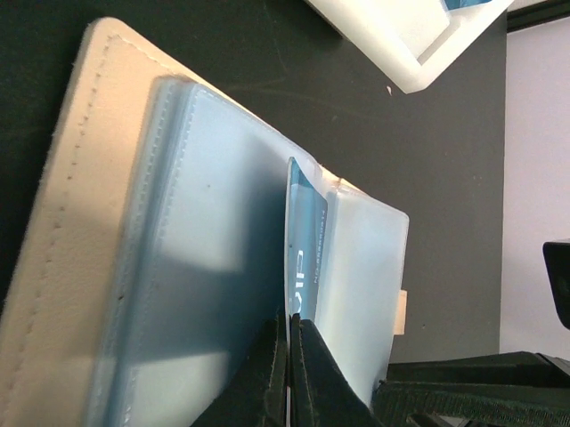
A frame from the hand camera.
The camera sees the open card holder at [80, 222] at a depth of 7 centimetres.
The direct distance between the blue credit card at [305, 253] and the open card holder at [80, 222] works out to 6 centimetres.
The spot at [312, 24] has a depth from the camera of 13 centimetres.
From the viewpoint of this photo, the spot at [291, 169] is 10 centimetres away.
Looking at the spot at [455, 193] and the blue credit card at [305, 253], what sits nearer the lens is the blue credit card at [305, 253].
